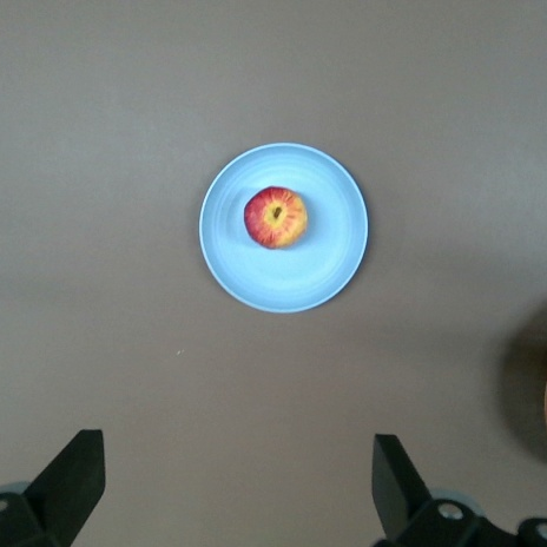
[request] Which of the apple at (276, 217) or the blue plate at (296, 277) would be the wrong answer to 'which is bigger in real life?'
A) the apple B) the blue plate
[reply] A)
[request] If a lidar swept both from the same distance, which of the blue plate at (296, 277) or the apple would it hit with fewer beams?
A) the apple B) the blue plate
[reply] A)
